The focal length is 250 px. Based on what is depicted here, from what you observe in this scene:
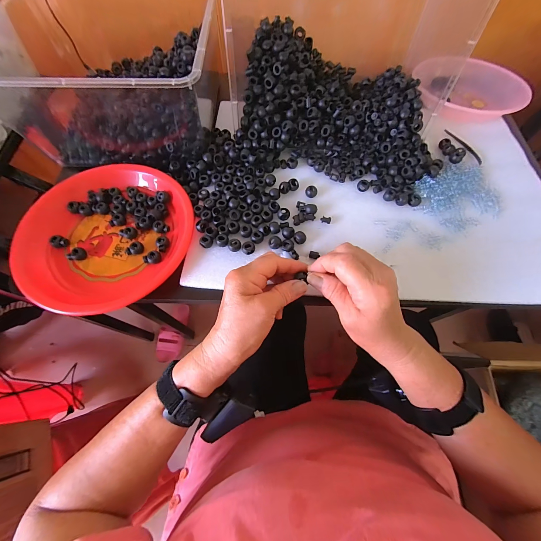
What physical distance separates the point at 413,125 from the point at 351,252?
0.272m

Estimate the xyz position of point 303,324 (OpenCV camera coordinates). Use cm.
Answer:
(7.0, 11.3, 52.2)

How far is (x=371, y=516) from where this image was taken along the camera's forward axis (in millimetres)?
197

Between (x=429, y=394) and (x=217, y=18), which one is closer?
(x=429, y=394)

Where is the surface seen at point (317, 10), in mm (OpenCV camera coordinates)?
(72, -401, 388)

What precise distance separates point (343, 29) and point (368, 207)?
0.955ft

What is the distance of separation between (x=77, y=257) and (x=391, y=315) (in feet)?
1.291

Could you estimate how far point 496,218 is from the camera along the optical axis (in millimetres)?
363

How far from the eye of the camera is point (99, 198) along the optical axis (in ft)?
1.228

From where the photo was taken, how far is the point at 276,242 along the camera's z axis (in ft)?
1.108

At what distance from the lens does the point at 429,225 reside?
1.172ft

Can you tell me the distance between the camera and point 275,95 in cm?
38.1

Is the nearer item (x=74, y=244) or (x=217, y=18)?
(x=74, y=244)

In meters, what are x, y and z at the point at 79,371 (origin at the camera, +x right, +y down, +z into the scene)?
(-0.747, 0.395, 0.982)

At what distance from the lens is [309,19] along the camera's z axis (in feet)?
1.301

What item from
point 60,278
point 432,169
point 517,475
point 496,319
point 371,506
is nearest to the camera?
point 371,506

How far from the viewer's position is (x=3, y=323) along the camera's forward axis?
77.4cm

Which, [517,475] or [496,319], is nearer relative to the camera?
[517,475]

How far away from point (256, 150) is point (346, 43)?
0.771 ft

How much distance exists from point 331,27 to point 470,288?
0.447 metres

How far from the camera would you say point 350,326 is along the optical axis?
244 mm

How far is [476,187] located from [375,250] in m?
0.197

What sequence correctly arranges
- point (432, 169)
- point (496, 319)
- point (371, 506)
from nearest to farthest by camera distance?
point (371, 506), point (432, 169), point (496, 319)
